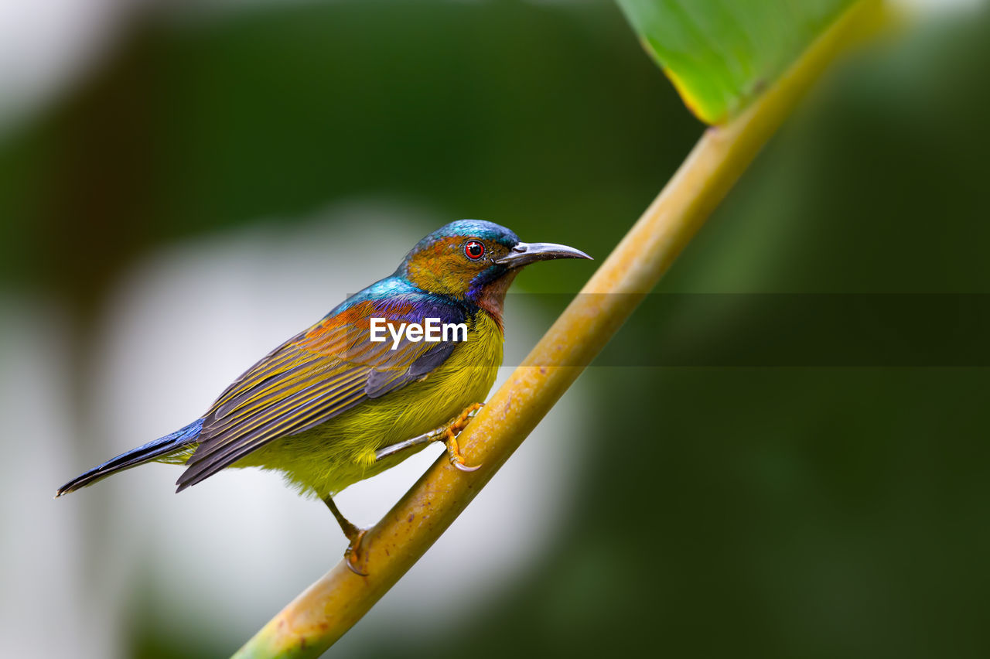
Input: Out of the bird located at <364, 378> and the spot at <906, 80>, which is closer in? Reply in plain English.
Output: Checking the bird located at <364, 378> against the spot at <906, 80>, the one with less depth is the bird located at <364, 378>.
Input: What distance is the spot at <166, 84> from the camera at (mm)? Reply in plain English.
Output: The range from the camera to the spot at <166, 84> is 309 mm.
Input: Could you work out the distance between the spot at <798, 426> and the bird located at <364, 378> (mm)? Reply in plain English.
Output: Taking depth into account, the spot at <798, 426> and the bird located at <364, 378> are 136 mm apart.
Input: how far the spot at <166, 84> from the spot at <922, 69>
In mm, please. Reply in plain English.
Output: The distance separating the spot at <166, 84> and the spot at <922, 69> is roughly 222 mm.
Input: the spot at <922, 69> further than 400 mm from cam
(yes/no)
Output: No
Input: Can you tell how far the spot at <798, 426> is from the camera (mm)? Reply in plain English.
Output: In camera coordinates, the spot at <798, 426> has a depth of 283 mm.
